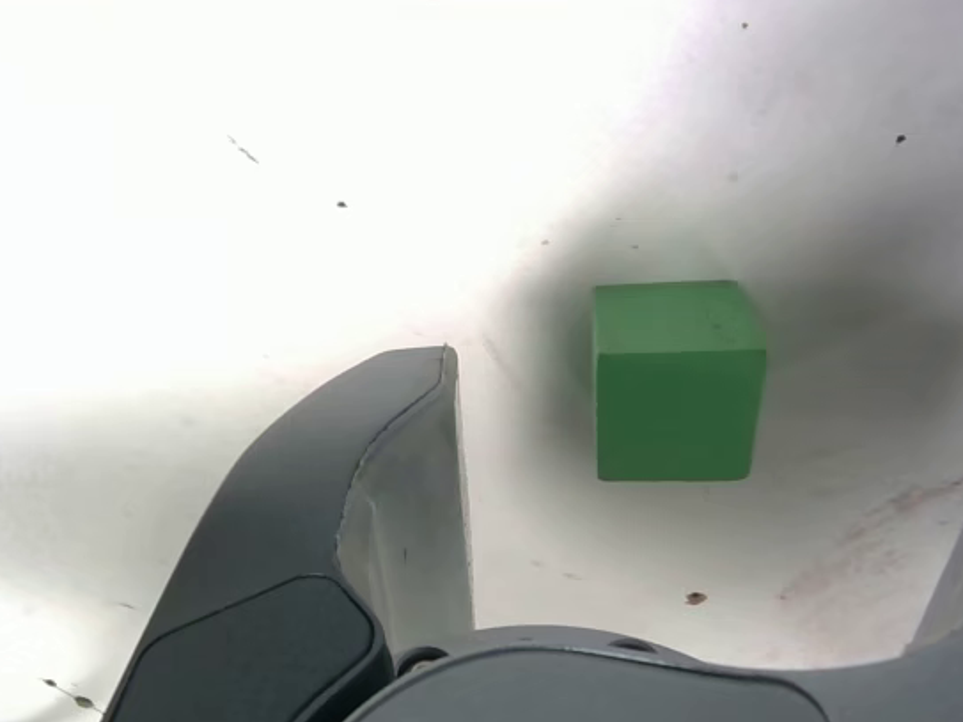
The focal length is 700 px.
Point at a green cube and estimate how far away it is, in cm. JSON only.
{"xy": [678, 378], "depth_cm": 16.8}
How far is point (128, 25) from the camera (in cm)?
17.6
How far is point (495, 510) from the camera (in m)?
0.254
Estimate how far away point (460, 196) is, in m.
0.190
